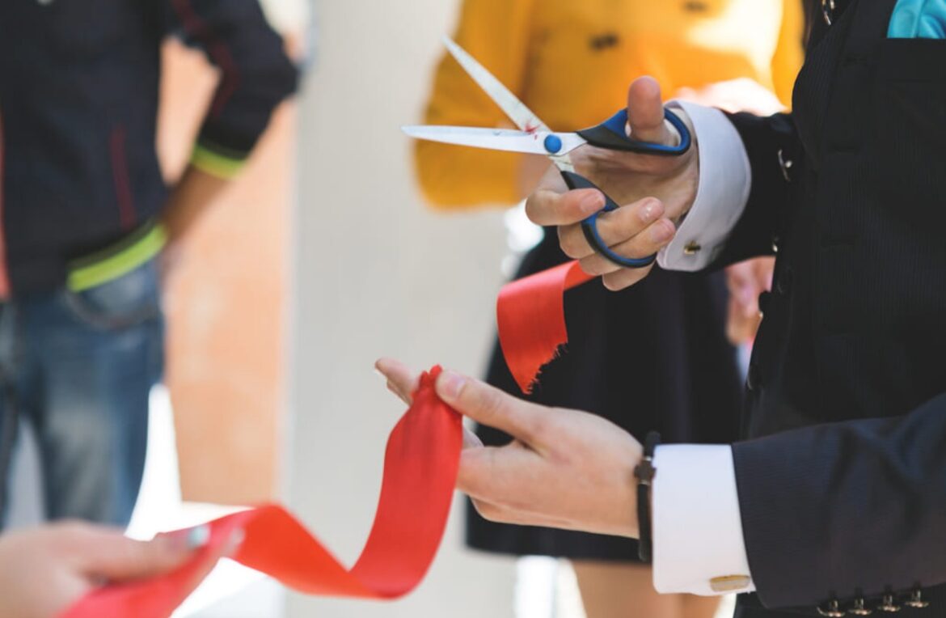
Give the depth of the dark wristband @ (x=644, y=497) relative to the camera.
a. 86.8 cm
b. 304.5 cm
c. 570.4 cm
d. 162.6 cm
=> a. 86.8 cm
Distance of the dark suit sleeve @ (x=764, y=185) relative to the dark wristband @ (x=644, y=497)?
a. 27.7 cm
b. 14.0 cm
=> a. 27.7 cm
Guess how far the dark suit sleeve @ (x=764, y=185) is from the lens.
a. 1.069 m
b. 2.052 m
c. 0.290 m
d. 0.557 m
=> a. 1.069 m
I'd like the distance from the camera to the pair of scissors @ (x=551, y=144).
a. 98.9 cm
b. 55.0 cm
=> a. 98.9 cm
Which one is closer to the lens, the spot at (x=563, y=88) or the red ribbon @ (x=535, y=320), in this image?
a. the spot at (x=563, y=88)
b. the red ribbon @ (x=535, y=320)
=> b. the red ribbon @ (x=535, y=320)
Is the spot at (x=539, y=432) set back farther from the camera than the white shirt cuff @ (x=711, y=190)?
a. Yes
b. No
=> b. No
